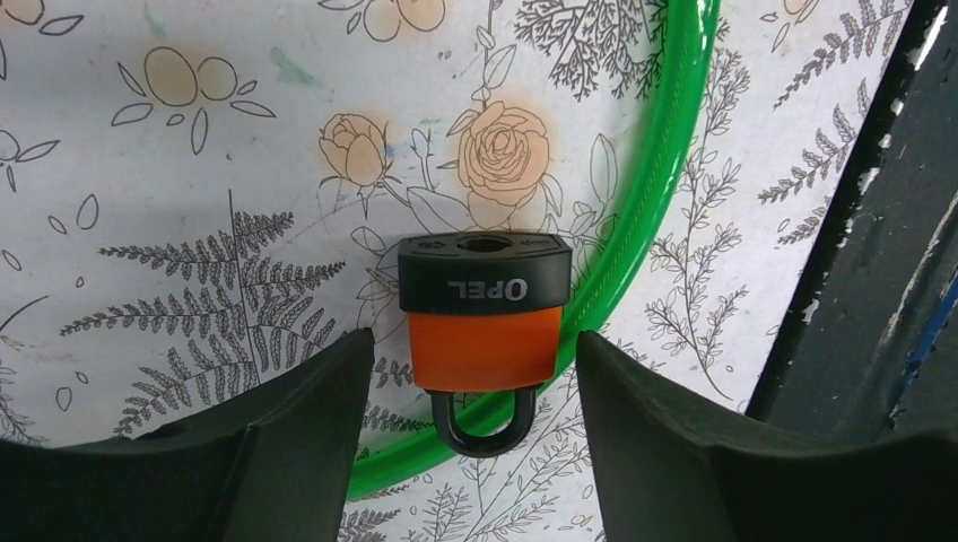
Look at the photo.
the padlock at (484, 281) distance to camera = 12.4cm
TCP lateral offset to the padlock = Right: 0.3cm
